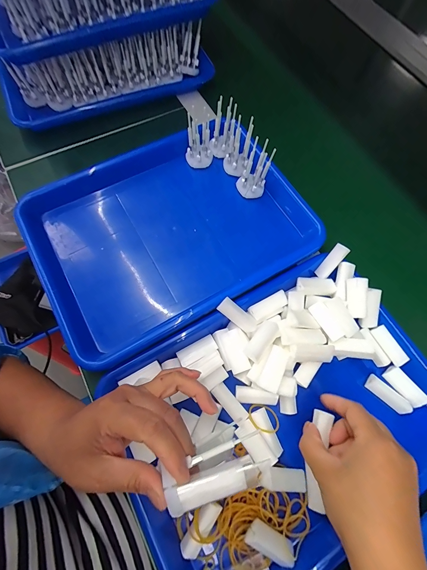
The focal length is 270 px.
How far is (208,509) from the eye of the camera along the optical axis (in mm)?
251

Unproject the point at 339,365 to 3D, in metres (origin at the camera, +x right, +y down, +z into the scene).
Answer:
(0.159, 0.102, 0.336)

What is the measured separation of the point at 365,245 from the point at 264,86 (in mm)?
295

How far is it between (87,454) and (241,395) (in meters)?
0.16

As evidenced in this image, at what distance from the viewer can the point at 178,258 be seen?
35.1 centimetres

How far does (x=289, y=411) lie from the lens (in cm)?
28.7

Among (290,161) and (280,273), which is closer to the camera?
(280,273)

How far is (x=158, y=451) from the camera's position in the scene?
17.2 cm

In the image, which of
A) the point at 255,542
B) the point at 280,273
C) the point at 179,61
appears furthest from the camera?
the point at 179,61

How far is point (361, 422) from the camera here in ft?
0.74

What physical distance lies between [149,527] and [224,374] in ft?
0.52

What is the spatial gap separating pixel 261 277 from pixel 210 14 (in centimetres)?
43.6

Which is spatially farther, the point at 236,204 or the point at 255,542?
the point at 236,204

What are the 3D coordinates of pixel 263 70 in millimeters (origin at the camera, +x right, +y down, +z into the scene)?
(60, -255, 316)

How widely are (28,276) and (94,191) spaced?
0.38m

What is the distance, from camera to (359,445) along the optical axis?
21.1 centimetres

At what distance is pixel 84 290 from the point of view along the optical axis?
0.32 metres

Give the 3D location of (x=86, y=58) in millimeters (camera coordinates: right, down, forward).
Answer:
(-197, -350, 411)

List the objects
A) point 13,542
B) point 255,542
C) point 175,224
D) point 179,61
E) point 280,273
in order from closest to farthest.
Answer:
point 13,542 < point 255,542 < point 280,273 < point 175,224 < point 179,61

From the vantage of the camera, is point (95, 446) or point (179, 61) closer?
point (95, 446)

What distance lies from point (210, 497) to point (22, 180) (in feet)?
1.63

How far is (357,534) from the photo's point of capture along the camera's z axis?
0.582 ft

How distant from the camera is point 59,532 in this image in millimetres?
227
